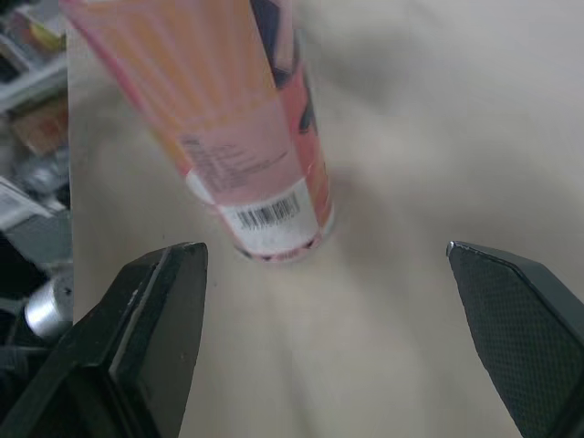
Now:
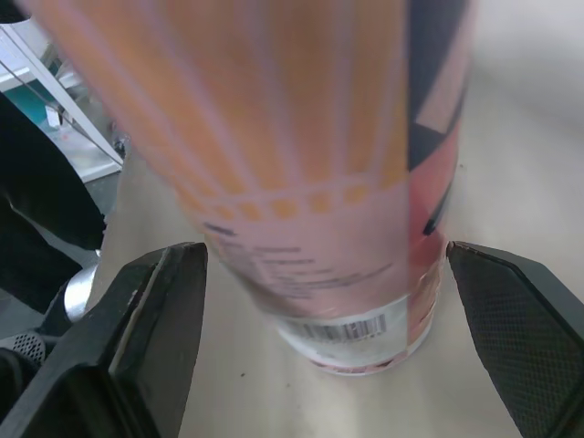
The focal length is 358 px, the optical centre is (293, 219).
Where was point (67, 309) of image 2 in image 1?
[31, 325]
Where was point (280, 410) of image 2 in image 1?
[246, 280]
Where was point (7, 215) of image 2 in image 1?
out of view
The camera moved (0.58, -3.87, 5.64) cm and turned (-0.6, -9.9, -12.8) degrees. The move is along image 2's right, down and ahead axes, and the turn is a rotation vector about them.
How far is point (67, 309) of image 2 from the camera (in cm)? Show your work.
Same point in image 1: (31, 325)
Lens distortion: small
Corrected for the turn = (31, 325) rotated by (0.6, 9.9, 12.8) degrees = (102, 262)
Disparity in y = 262 - 309 = -47 px
Pixels from centre = 262 - 219 = 43 px
Depth = (focal length · move down - pixels from centre · move ahead) / disparity = (358 · (-3.87) - 43 · 5.64) / (-47) = (-1385.46 - 242.52) / (-47) = -1627.98 / (-47) = 34.6 cm
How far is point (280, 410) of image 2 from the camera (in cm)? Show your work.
Same point in image 1: (246, 280)
Lens distortion: small
Corrected for the turn = (246, 280) rotated by (0.6, 9.9, 12.8) degrees = (296, 271)
Disparity in y = 271 - 410 = -139 px
Pixels from centre = 271 - 219 = 52 px
Depth = (focal length · move down - pixels from centre · move ahead) / disparity = (358 · (-3.87) - 52 · 5.64) / (-139) = (-1385.46 - 293.28) / (-139) = -1678.74 / (-139) = 12.1 cm
